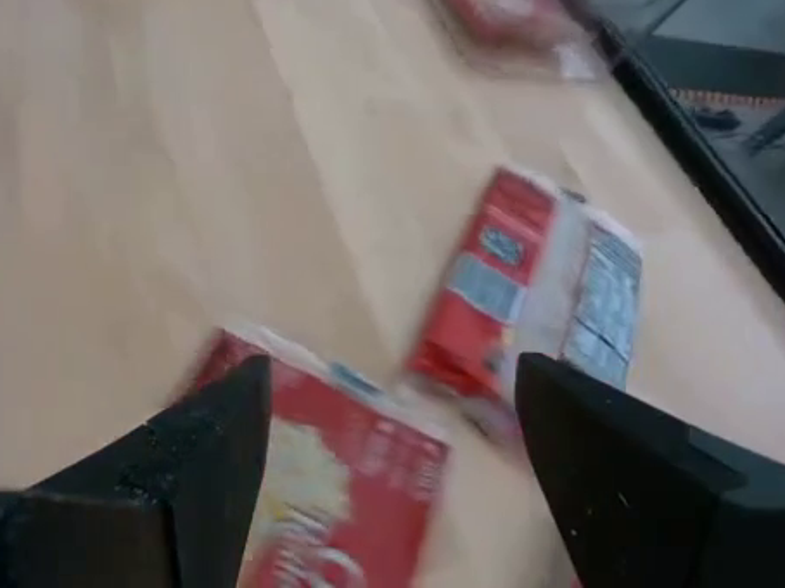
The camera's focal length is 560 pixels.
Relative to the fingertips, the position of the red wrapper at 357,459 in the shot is lower.
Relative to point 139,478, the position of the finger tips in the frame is higher.
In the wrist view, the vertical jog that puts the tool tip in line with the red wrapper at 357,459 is 0.077 metres down.
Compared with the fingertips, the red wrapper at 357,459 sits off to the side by 0.004 metres to the left.
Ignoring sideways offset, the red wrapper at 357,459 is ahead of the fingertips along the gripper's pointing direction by 0.072 metres.
